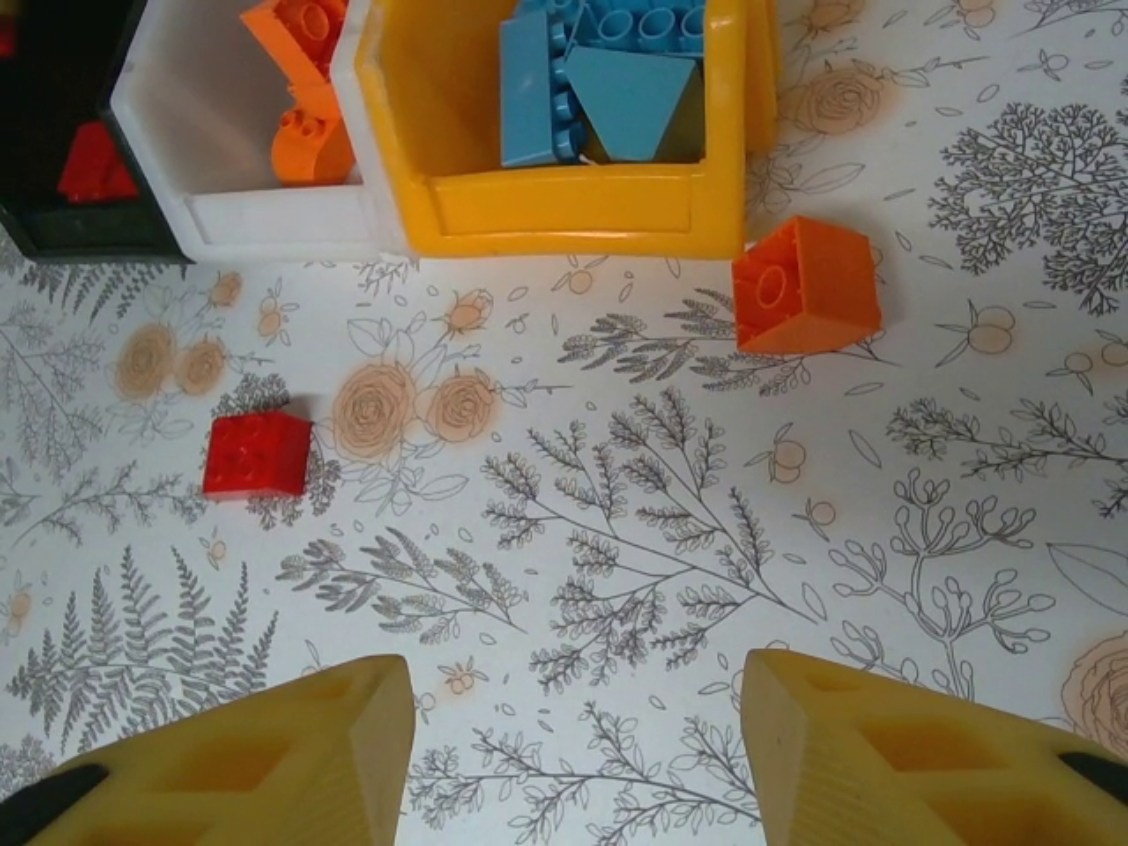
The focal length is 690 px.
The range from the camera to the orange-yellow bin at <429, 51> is 233 mm.
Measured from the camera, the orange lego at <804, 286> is 192 mm away.
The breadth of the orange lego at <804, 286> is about 41 mm.
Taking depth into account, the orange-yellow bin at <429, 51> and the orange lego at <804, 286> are 150 mm apart.
